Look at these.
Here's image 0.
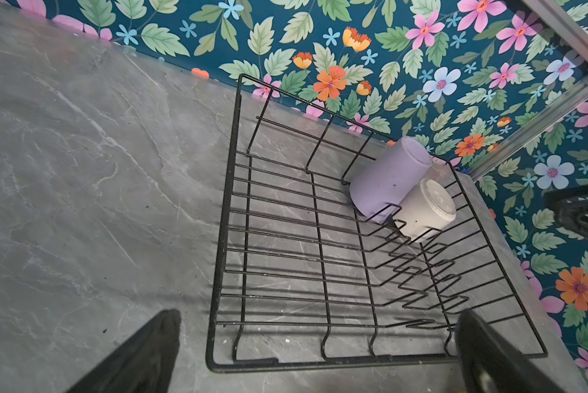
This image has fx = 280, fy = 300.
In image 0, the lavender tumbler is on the right.
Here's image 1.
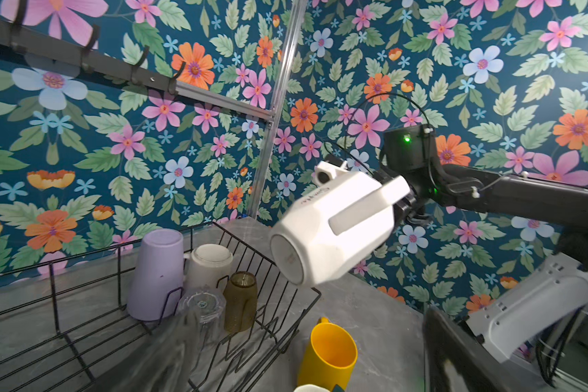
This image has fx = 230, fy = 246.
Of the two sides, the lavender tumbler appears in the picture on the left.
